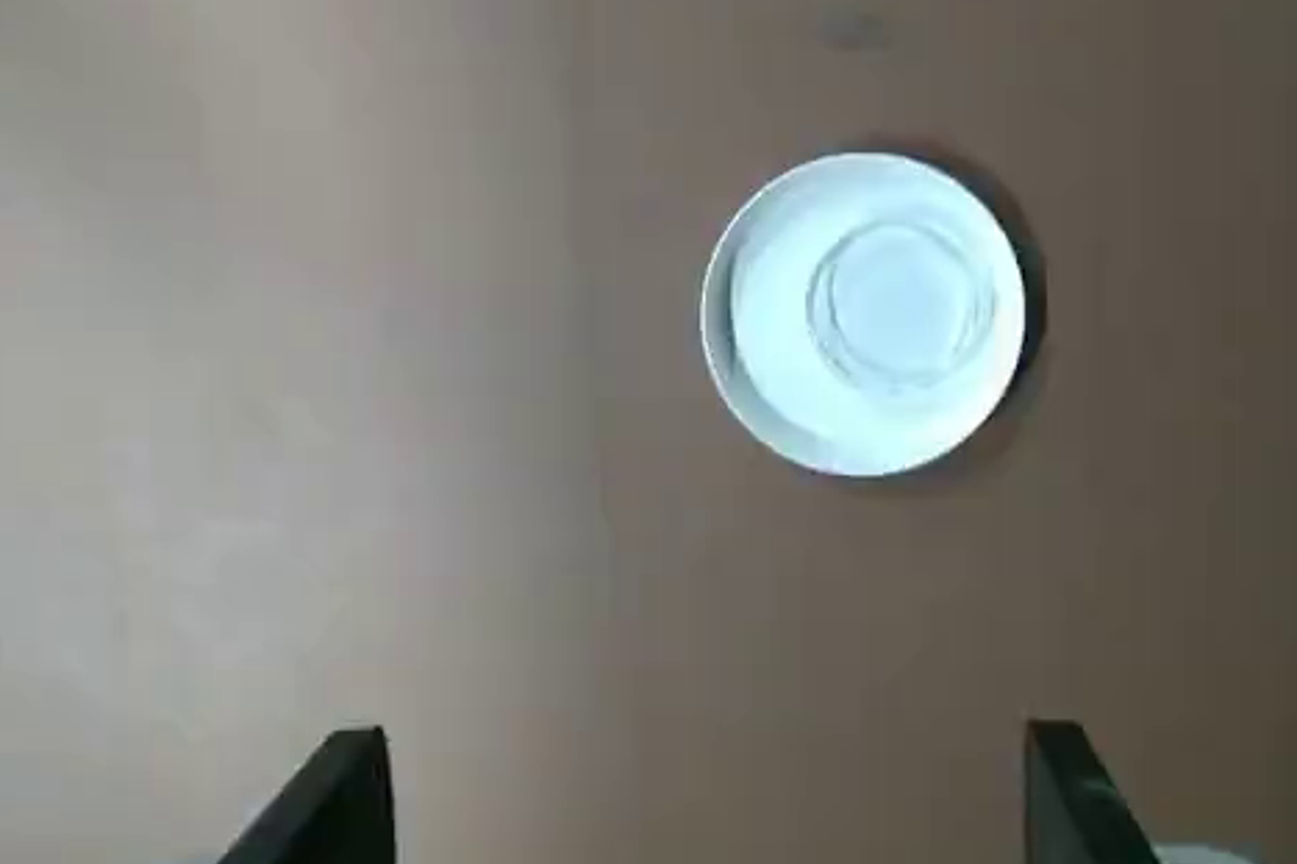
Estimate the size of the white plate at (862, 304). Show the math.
Physical span ≈ 18.5 cm
Edge pixels: (862, 154), (862, 476)
Span in the image = 476 - 154 = 322 px
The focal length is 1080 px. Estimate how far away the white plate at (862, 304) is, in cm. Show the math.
Distance from the camera = focal length × physical span / span in the image = 1080 × 18.5 / 322 = 62.0 cm
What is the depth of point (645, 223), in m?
0.623
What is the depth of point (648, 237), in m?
0.623
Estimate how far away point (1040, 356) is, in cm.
62.7
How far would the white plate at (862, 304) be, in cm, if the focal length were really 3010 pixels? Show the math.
Distance from the camera = focal length × physical span / span in the image = 3010 × 18.5 / 322 = 172.9 cm
